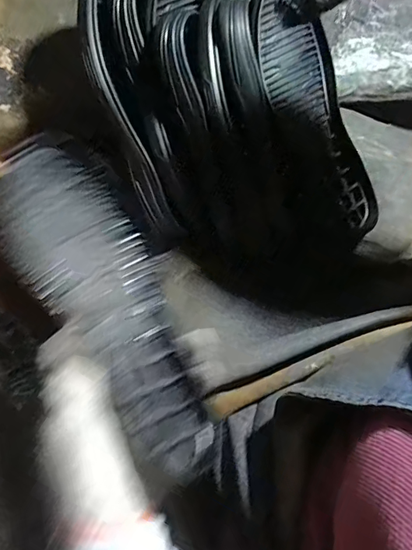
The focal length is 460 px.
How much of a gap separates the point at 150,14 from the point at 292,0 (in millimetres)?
161

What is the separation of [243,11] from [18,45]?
10.16 inches

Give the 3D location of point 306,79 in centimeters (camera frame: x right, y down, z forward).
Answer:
(10.5, -20.5, 48.1)

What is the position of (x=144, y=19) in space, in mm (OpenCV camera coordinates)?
(-58, -240, 429)

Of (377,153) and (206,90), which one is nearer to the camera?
(206,90)

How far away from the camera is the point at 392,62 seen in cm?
52.9

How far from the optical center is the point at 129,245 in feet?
1.215

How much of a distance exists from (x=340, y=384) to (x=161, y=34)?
0.346m

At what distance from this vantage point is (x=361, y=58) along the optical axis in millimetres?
528

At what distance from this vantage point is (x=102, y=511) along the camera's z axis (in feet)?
0.908

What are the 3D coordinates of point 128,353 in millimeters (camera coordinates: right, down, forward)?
(-56, 56, 328)

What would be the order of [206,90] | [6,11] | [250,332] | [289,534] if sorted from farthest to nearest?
1. [6,11]
2. [250,332]
3. [206,90]
4. [289,534]

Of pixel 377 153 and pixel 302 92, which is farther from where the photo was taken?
pixel 377 153

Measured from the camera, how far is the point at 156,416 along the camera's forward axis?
12.53 inches

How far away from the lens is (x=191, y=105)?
0.431m

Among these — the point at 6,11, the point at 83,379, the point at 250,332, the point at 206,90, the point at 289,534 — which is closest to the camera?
the point at 83,379

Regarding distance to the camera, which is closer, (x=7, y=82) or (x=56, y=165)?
(x=56, y=165)

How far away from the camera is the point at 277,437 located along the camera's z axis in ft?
1.184

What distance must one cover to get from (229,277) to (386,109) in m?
0.292

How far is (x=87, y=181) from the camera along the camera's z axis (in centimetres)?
36.4

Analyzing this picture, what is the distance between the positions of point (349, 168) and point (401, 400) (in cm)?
31.6

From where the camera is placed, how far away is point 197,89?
1.391ft

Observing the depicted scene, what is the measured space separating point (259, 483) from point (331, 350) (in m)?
0.133
